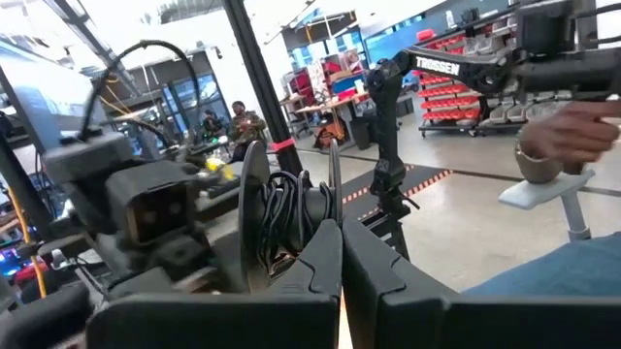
further back: point x=285, y=210 or point x=457, y=156	point x=457, y=156
point x=468, y=165 observed depth (feet)	10
distance between point x=376, y=216 and point x=457, y=156 (feet)	9
point x=476, y=191 depth (from camera) (feet)	8
